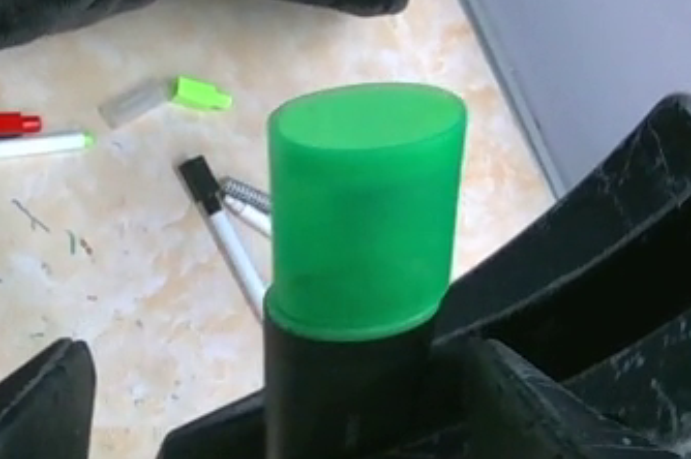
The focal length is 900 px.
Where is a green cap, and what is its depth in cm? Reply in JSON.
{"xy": [363, 139], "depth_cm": 11.3}
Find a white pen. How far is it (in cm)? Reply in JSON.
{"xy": [77, 139], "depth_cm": 47.8}
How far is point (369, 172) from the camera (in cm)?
11.4
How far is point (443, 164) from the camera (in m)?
0.117
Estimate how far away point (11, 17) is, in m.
0.362
